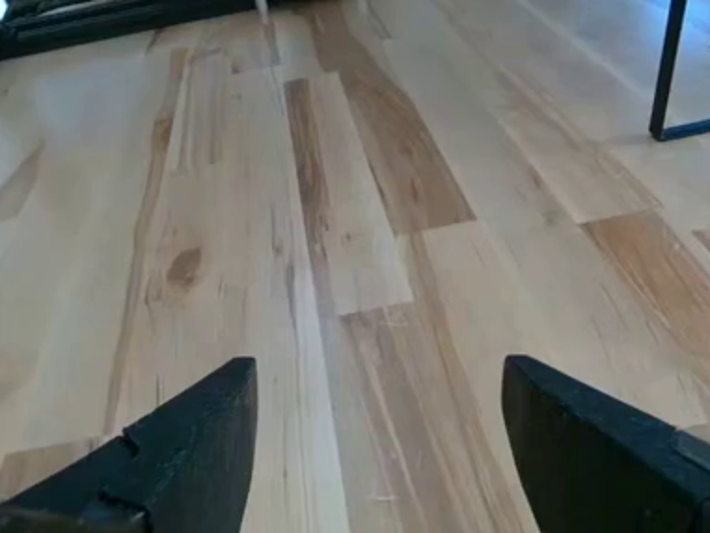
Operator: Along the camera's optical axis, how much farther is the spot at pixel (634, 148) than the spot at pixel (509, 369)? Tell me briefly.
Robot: 24.4 cm more distance.
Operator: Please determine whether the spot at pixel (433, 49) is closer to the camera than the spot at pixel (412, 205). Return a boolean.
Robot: False
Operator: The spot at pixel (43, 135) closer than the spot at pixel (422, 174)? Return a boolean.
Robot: False
